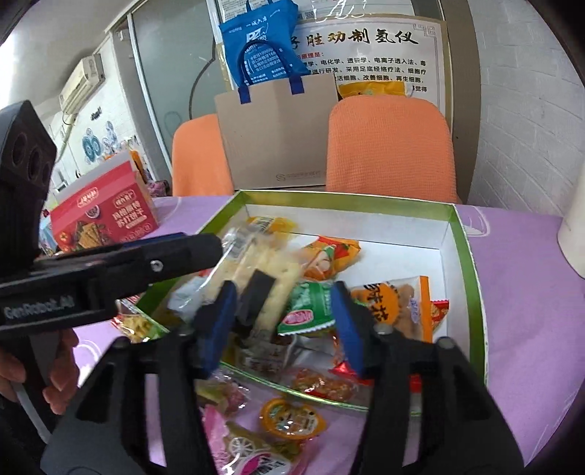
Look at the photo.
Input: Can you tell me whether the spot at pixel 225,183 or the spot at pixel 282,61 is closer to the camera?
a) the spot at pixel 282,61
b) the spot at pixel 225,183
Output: a
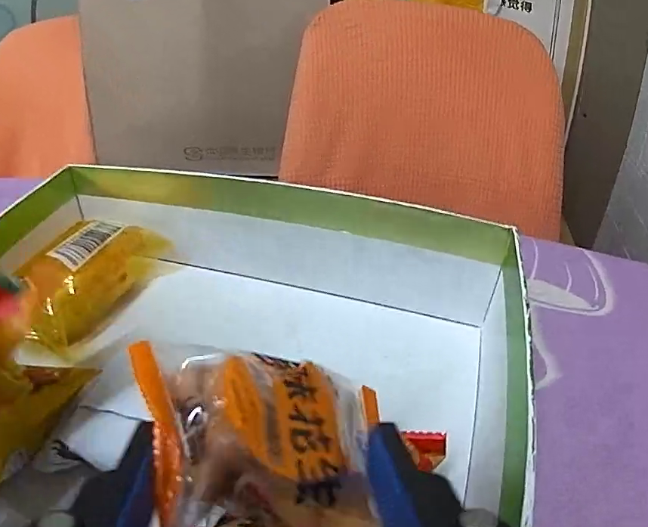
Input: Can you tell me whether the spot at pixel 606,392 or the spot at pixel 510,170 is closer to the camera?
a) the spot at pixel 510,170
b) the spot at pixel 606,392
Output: b
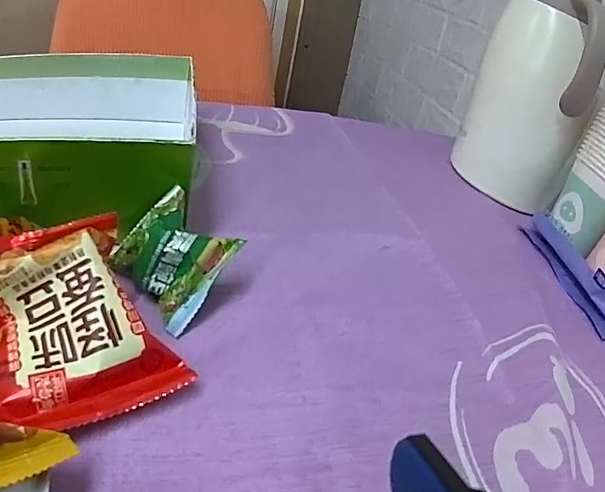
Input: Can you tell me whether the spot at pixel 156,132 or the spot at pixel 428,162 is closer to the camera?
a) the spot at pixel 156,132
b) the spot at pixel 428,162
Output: a
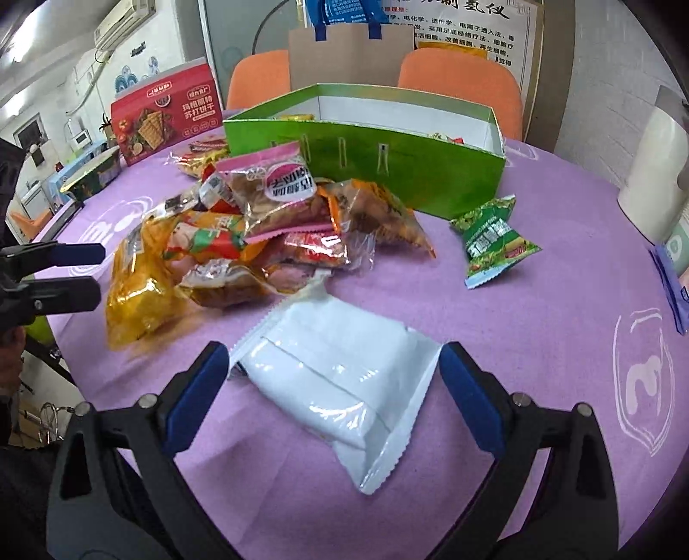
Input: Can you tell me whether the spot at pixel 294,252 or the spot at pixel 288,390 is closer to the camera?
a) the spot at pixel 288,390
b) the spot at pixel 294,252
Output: a
